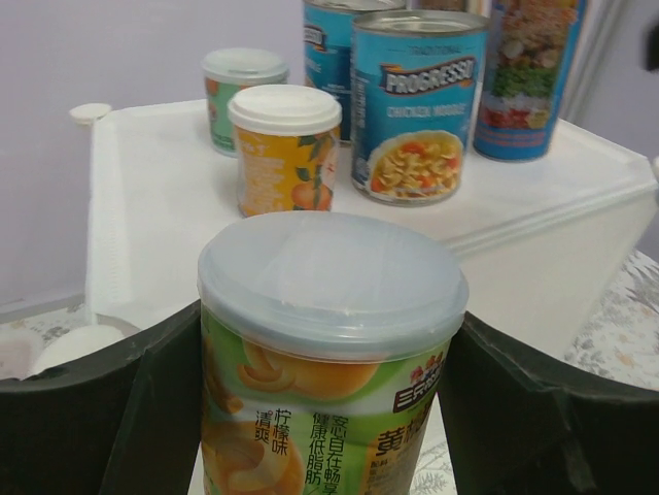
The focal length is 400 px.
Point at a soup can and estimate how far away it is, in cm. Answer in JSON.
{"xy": [417, 59], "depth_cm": 22.5}
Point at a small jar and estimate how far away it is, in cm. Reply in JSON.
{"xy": [284, 124], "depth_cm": 21.7}
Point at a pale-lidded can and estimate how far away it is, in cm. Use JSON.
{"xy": [327, 18], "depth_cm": 30.3}
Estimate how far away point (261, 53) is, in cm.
33.5
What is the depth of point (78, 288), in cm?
62.1
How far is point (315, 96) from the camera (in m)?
0.248
